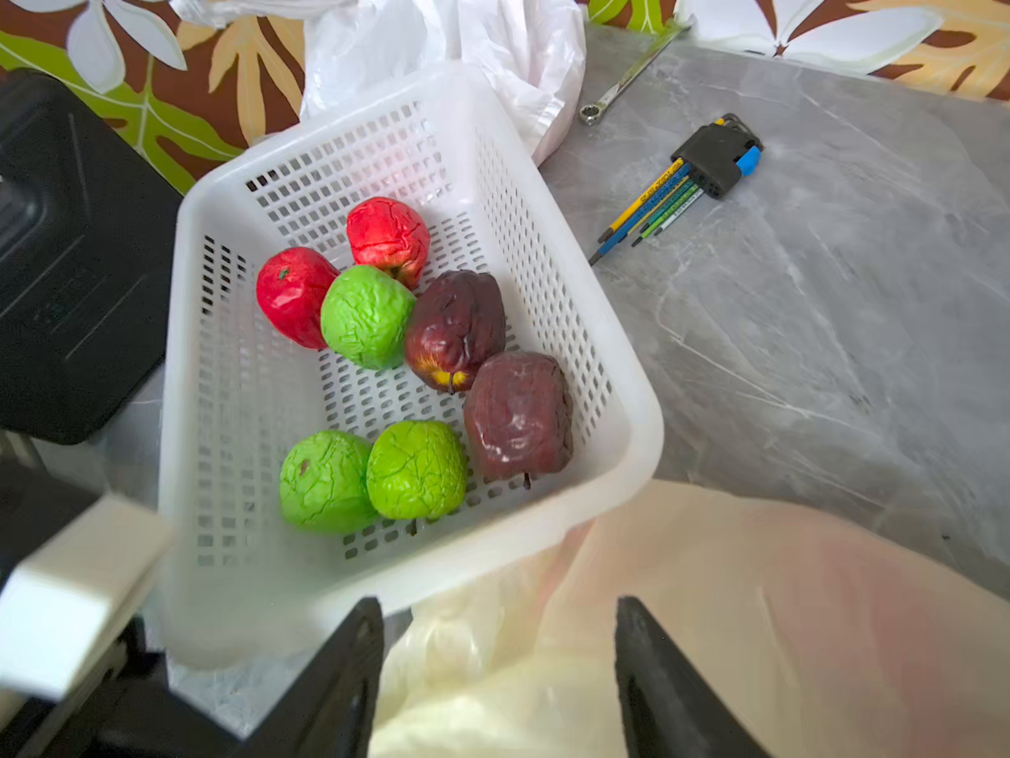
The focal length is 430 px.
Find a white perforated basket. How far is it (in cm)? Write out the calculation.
Location: (259, 582)
Edges: (162, 449), (587, 265)
Size in pixels = √((587 - 162)² + (449 - 265)²) = 463 px
Physical size ≈ 26.2 cm
Depth = focal length × physical size / size in pixels = 430 × 26.2 / 463 = 24.3 cm
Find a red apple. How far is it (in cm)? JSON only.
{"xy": [297, 275], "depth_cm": 32.7}
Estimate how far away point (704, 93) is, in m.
0.411
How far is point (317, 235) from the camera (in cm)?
41.0
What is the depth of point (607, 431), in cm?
22.1
